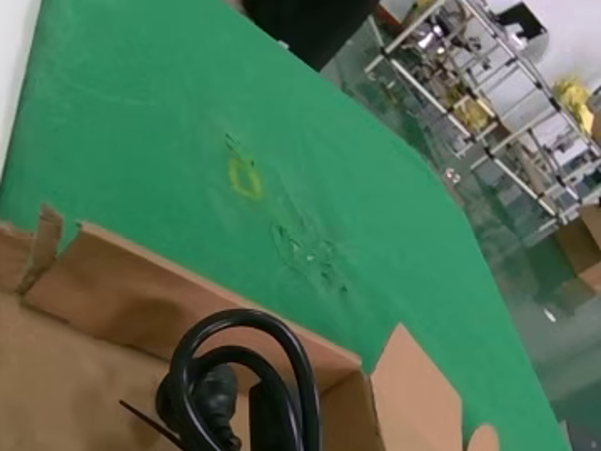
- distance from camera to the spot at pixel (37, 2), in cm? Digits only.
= 45.2
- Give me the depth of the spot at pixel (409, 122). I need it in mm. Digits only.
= 4393
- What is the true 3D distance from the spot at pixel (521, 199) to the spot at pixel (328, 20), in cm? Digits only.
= 349.5
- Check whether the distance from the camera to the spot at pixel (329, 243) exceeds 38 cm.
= Yep
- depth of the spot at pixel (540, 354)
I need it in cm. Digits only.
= 341.8
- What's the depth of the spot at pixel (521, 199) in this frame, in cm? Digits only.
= 526.7
